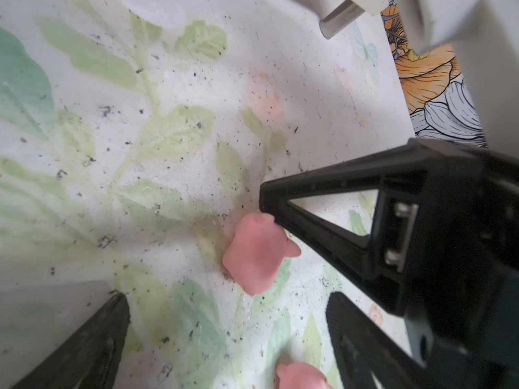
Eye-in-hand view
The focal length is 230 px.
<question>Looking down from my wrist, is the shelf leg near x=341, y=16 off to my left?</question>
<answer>no</answer>
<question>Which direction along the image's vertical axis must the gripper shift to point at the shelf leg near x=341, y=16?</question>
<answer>up</answer>
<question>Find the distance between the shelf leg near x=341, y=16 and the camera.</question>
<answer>0.273 m</answer>
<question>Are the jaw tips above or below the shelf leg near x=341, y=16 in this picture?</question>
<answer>below</answer>
